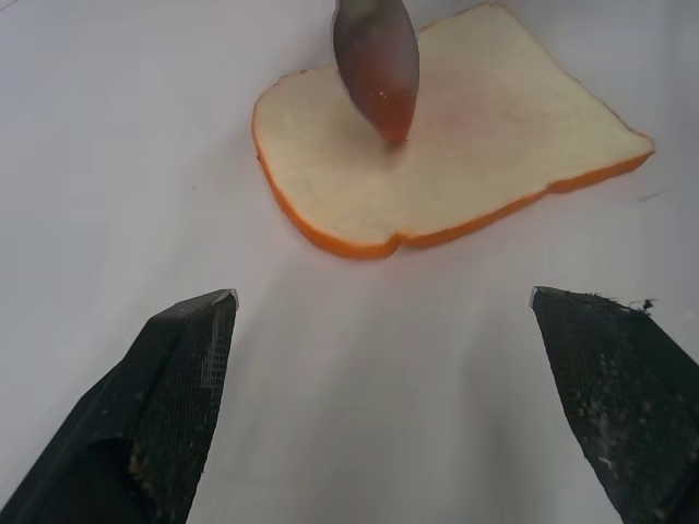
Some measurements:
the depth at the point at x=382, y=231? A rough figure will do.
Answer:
15 centimetres
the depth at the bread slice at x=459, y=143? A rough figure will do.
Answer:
17 centimetres
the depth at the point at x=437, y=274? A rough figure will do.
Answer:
15 centimetres
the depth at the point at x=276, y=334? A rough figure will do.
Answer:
15 centimetres
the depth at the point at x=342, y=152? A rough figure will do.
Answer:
17 centimetres
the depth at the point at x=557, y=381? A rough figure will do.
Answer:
9 centimetres
